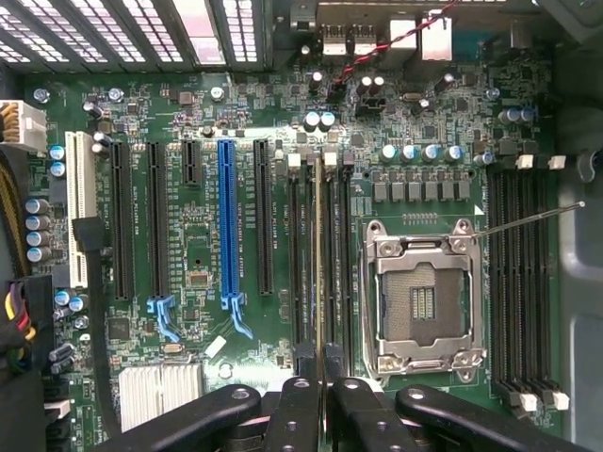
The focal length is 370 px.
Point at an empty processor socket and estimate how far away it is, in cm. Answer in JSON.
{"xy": [422, 297], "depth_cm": 22.9}
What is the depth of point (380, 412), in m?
0.090
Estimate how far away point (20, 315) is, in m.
0.171
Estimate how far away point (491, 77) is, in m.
0.234
